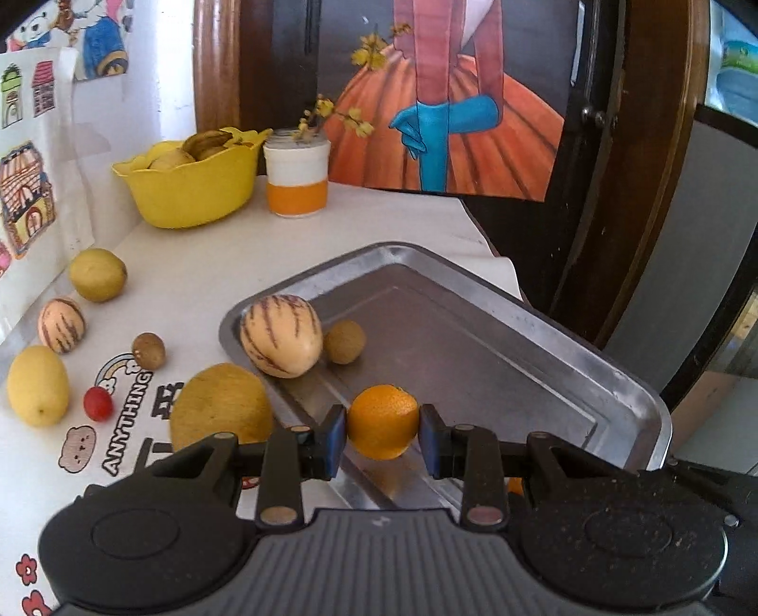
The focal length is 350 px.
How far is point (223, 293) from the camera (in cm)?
29.9
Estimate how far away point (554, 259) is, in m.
0.981
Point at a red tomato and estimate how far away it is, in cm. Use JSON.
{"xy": [98, 403], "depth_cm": 17.4}
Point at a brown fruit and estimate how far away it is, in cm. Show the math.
Position in the image: (346, 339)
Edges: (330, 360), (358, 324)
Span in the image = sqrt((358 - 330)^2 + (360 - 324)^2) = 46 px
Actual span ≈ 3.1 cm
Distance from the camera = focal length * actual span / span in the image = 350 * 3.1 / 46 = 23.6 cm
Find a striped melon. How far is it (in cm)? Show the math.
Position in the image: (280, 330)
Edges: (263, 298), (301, 374)
Span in the image = sqrt((301 - 263)^2 + (374 - 298)^2) = 85 px
Actual span ≈ 5.2 cm
Distance from the camera = focal length * actual span / span in the image = 350 * 5.2 / 85 = 21.4 cm
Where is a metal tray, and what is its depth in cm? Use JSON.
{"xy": [451, 339], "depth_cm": 26.4}
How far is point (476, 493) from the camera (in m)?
0.067
